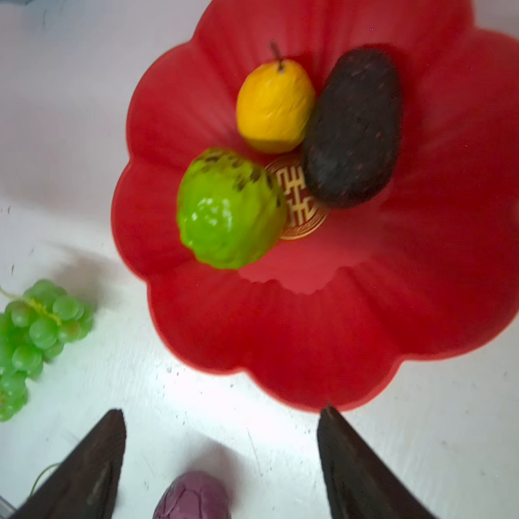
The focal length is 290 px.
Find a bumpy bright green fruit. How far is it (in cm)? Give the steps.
Location: (230, 197)
Edge pixels: (207, 263), (251, 161)
Span in the image = √((251 - 207)² + (263 - 161)²) = 111 px
Real span ≈ 6.5 cm
Distance from the camera = focal length · real span / span in the image = 290 · 6.5 / 111 = 17.0 cm
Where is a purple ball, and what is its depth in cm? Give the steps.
Location: (196, 498)
Edge pixels: (163, 495), (227, 495)
Span in the image = 227 - 163 = 64 px
Real span ≈ 4.7 cm
Distance from the camera = focal length · real span / span in the image = 290 · 4.7 / 64 = 21.3 cm
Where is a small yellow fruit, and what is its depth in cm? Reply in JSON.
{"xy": [277, 96], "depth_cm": 17.7}
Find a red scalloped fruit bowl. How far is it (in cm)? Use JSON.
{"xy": [406, 280], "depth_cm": 17.9}
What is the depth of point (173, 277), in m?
0.219
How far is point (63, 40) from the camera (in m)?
0.310
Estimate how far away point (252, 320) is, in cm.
20.8
